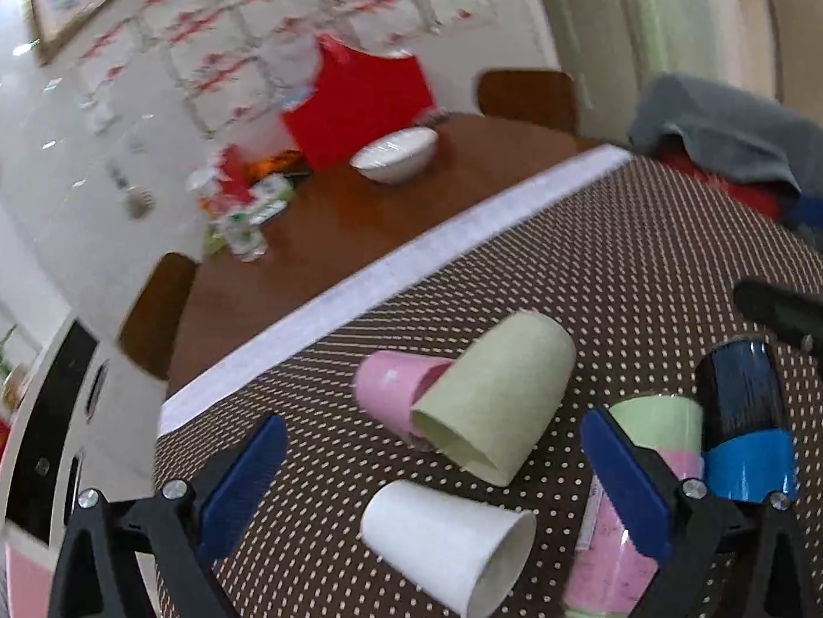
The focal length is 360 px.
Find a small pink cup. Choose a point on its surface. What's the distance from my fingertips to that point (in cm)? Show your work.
Where the fingertips would meet: at (432, 404), depth: about 13.1 cm
Small pink cup: at (392, 379), depth: about 25.1 cm
Forward = object depth - fingertip depth = 25.1 - 13.1 = 12.0 cm
Right of the fingertips: about -2.8 cm
Down from the fingertips: about 1.4 cm
Total distance = sqrt(forward^2 + right^2 + down^2) = sqrt(12.0^2 + (-2.8)^2 + 1.4^2) = 12.4 cm
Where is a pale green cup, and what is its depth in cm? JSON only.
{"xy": [492, 406], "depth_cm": 19.8}
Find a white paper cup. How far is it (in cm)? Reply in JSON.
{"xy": [463, 550], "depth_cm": 14.6}
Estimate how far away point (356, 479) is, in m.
0.264
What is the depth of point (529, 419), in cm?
20.7
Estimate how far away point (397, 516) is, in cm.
18.0
